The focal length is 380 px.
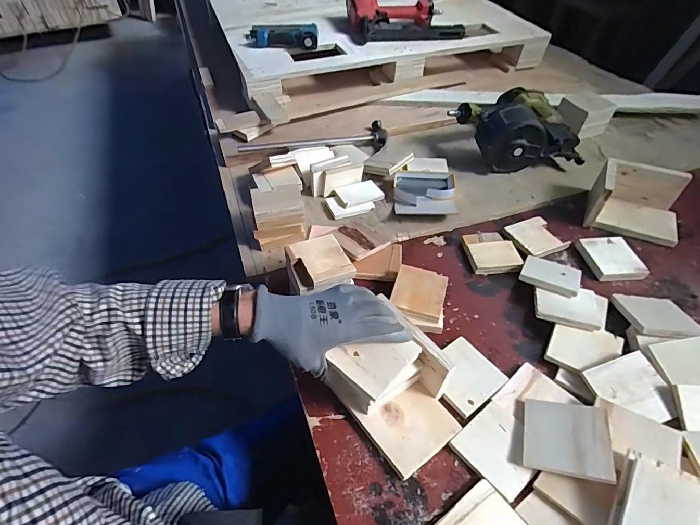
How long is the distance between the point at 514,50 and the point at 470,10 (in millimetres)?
200

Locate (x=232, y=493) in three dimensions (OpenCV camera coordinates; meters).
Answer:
(-0.172, 0.336, 0.532)

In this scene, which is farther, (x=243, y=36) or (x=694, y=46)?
(x=694, y=46)

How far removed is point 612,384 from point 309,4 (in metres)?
1.278

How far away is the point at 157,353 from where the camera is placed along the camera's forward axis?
0.383 metres

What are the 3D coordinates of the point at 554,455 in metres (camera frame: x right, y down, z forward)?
(0.240, 0.229, 0.454)

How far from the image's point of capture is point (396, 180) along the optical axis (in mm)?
845

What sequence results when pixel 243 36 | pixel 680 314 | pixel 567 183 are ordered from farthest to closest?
pixel 243 36 → pixel 567 183 → pixel 680 314

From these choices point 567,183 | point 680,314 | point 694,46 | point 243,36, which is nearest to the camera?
point 680,314

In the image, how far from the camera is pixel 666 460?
0.429 metres

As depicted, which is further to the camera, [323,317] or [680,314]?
[680,314]

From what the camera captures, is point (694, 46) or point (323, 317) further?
point (694, 46)

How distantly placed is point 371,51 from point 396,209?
516 millimetres

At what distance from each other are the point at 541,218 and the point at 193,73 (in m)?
1.052

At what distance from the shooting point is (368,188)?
2.691ft

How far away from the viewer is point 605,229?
771mm

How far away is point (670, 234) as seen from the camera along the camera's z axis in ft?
2.458

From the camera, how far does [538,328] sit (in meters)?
0.617

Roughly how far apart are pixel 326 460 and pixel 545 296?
420 millimetres

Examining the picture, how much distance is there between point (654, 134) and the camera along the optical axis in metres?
1.014

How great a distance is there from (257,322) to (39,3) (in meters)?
2.593

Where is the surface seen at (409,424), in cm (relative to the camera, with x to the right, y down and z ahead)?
(7.7, 21.2, 49.4)

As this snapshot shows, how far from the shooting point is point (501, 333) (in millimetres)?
611
